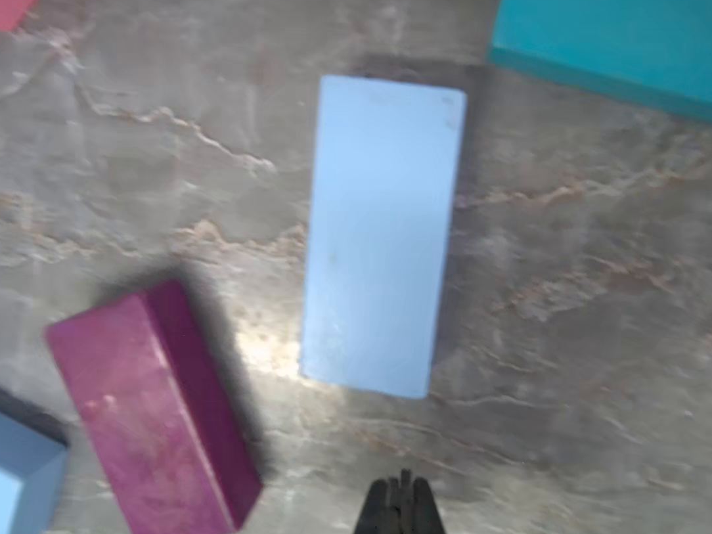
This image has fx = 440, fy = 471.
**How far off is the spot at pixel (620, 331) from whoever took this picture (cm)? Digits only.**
9.9

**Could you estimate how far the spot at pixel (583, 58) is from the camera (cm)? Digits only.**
7.9

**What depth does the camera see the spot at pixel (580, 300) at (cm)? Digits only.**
9.9

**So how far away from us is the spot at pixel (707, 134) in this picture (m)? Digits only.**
0.089

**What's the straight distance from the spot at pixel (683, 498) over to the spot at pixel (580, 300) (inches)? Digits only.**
2.1

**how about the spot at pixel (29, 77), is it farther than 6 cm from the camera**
Yes.

